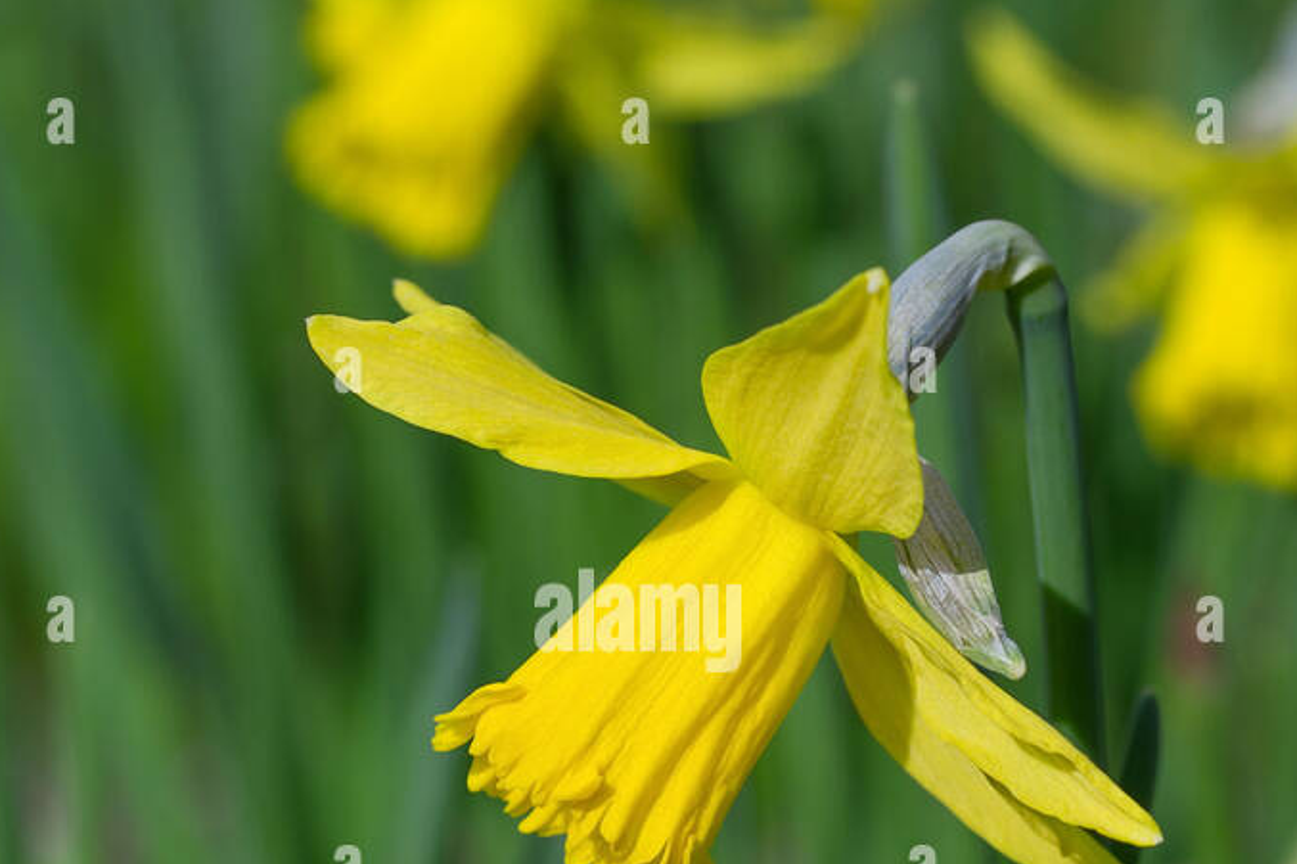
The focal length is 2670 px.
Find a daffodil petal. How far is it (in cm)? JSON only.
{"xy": [499, 399], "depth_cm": 18.5}
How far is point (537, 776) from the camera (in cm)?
19.5
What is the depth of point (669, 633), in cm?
19.0
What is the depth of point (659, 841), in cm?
19.4
